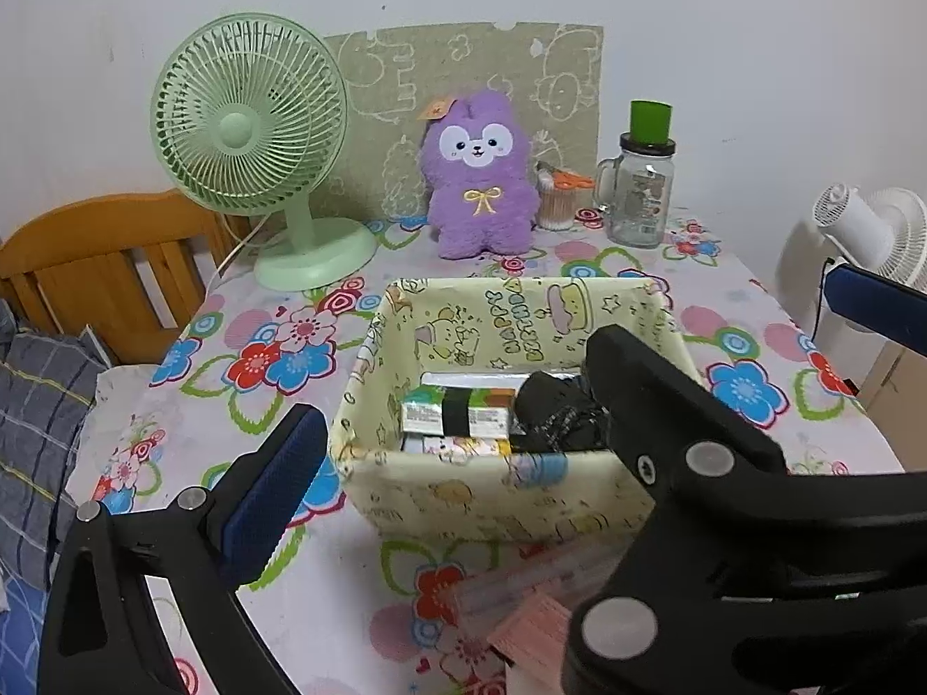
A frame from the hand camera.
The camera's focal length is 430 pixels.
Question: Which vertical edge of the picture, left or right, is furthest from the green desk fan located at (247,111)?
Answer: Right.

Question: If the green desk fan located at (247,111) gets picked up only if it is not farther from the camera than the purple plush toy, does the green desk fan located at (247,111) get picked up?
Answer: Yes.

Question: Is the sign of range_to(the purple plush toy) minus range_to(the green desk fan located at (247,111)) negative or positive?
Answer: Positive.

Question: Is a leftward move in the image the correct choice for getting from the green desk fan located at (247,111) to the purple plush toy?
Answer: No.

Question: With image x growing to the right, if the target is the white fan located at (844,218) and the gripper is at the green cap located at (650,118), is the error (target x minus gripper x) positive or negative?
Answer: Positive.

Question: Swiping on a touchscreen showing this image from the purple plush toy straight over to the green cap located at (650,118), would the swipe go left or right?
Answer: Right.

